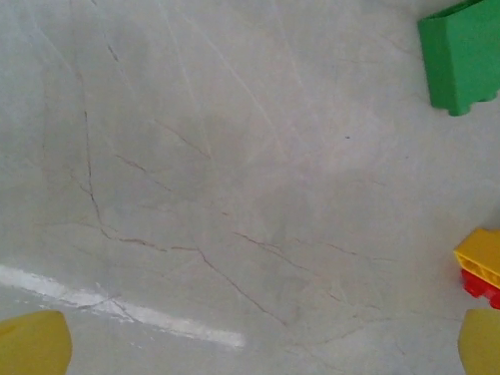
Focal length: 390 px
Q1. Zoomed in at the bottom of this image and scrolling up, which of the loose green lego at (464, 52) or the yellow lego at (496, 259) comes into view first?
(A) the yellow lego
(B) the loose green lego
A1. A

Q2. Seen from the wrist camera, if the gripper carried a box over to the yellow lego at (496, 259), which way would the gripper move, left or right?
(A) left
(B) right
A2. B

